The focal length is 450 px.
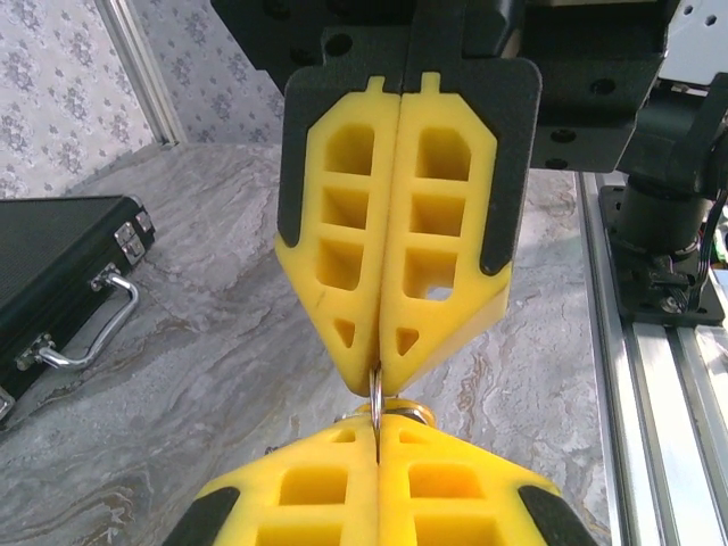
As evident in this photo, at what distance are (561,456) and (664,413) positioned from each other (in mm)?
78

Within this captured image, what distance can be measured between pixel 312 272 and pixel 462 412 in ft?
0.781

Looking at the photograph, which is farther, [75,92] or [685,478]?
[75,92]

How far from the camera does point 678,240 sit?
1.201 feet

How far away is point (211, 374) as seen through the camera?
1.168 feet

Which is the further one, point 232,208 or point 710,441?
point 232,208

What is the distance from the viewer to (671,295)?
1.138 ft

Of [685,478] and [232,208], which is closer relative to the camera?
[685,478]

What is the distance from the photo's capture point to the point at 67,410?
34.5 centimetres

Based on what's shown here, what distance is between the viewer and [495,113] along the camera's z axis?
0.273ft

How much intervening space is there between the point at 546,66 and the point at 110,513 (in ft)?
1.096

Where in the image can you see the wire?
[373, 398]

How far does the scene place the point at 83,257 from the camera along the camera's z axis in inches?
16.23

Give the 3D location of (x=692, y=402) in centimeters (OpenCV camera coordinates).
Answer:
(21.0, 8.3, 28.7)

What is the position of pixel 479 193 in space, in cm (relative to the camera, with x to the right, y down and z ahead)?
(2.1, -1.5, 8.5)

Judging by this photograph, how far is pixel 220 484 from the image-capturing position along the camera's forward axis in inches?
2.58

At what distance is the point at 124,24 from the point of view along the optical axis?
739 mm

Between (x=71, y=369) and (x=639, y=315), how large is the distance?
1.529 feet
